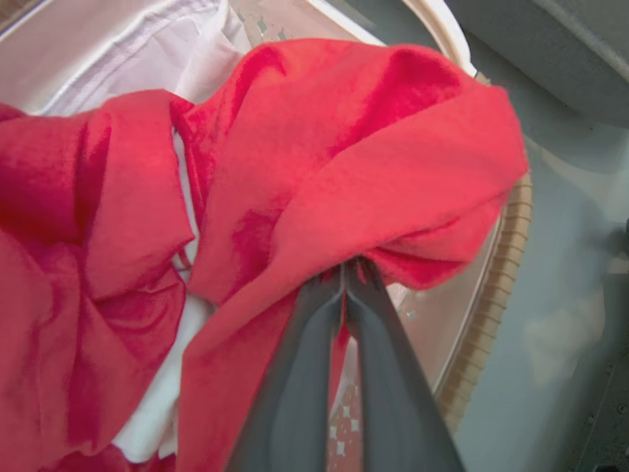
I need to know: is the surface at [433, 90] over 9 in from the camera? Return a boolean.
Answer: false
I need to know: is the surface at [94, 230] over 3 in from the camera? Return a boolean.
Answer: true
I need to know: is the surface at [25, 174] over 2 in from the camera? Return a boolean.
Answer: true
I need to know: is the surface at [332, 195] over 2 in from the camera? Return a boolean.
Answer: true
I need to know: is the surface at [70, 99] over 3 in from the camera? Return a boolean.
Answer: true
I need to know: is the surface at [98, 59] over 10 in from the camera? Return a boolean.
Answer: false
